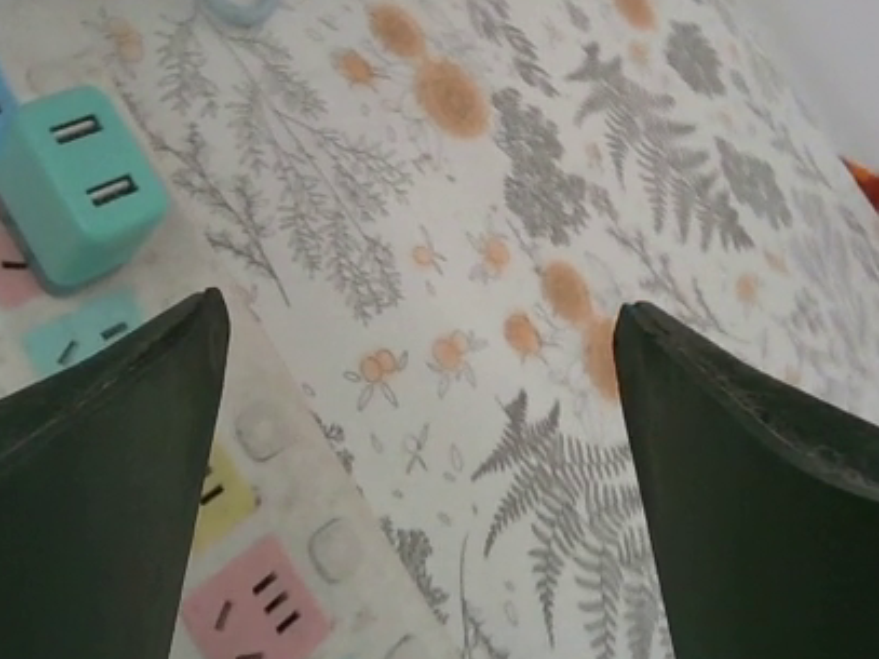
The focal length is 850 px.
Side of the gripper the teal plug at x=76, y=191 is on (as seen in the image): left
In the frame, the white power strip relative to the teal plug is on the right.
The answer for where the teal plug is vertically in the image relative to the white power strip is up.
